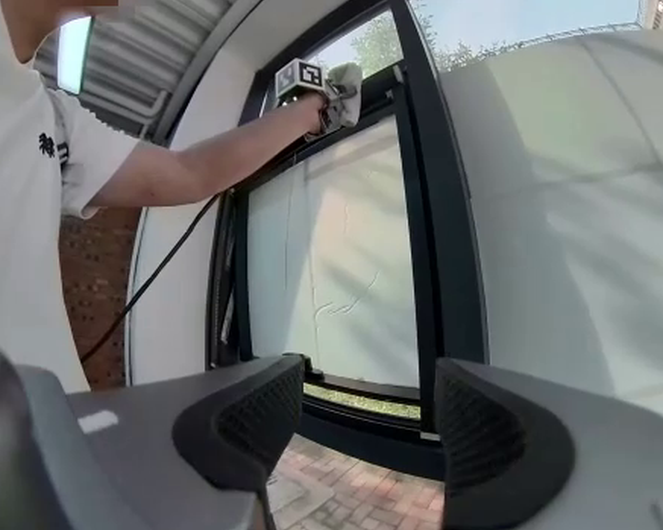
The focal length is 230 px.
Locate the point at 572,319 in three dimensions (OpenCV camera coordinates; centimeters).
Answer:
(38.6, 9.9, 24.9)

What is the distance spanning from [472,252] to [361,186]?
0.375m

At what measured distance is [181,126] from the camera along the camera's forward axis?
2.846 ft

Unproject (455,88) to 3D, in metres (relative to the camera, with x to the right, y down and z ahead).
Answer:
(0.284, -0.425, 0.410)

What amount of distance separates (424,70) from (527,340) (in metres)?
0.579

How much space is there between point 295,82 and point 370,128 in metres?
0.284

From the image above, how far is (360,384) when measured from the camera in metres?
0.534

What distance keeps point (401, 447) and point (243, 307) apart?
2.438ft

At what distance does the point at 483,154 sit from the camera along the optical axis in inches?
14.52

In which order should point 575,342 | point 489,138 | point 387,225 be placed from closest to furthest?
point 575,342, point 489,138, point 387,225

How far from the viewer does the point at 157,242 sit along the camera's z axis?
2.506 ft

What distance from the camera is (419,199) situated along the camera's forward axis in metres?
0.356

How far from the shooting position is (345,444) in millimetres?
405

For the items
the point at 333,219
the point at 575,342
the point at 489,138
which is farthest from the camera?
the point at 333,219

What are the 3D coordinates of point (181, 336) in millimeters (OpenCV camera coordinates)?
(-551, 260, 777)

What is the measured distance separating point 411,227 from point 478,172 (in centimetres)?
19.6

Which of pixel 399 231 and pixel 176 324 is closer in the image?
pixel 399 231

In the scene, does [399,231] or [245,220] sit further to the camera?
[245,220]

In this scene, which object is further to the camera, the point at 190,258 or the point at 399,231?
the point at 190,258

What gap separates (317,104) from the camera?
0.402 meters

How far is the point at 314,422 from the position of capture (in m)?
0.460

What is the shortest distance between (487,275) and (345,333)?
1.245ft

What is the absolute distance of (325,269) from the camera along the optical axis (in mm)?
655
